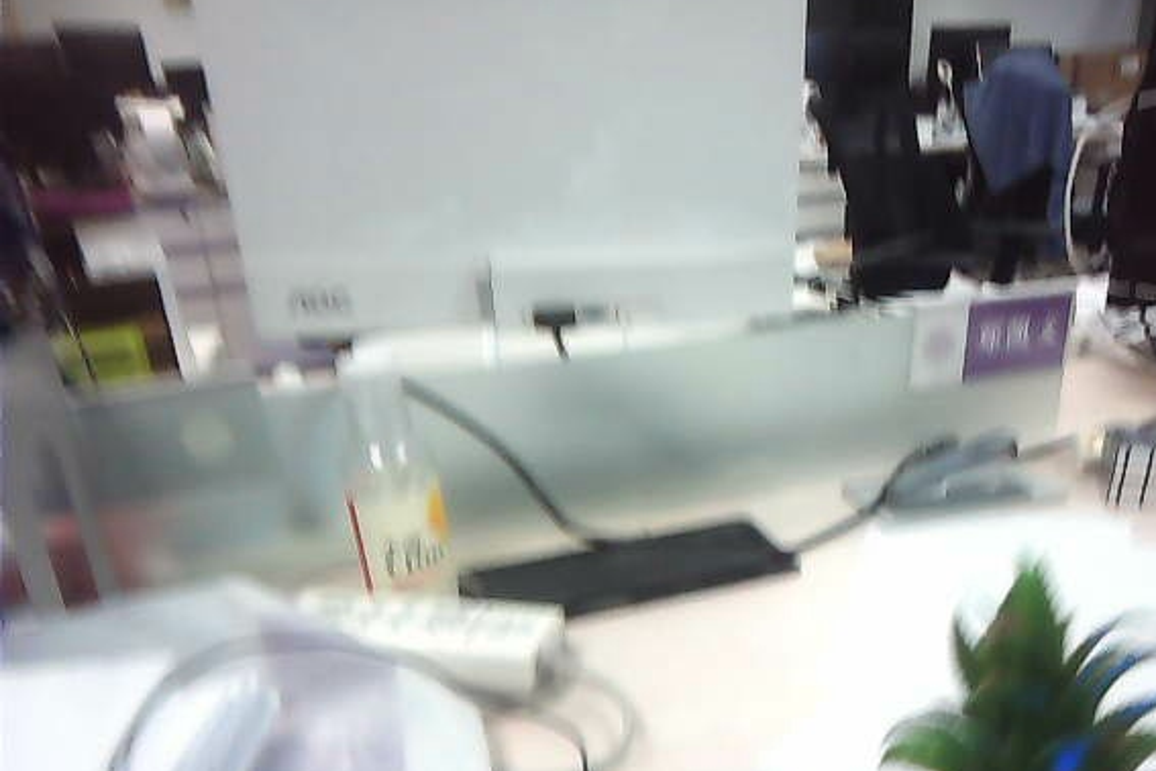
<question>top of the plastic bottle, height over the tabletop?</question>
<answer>about 6.9 in</answer>
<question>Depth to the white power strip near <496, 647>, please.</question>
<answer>about 22.8 in</answer>
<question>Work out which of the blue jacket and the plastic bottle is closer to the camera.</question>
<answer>the plastic bottle</answer>
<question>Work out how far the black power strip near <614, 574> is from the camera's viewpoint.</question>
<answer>about 29.1 in</answer>
